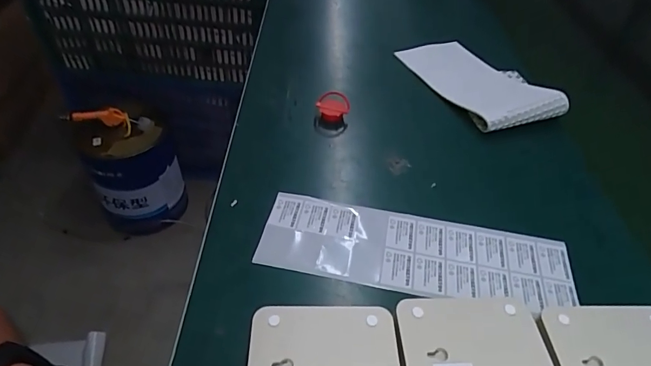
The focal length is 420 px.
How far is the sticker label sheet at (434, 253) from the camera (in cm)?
42.5
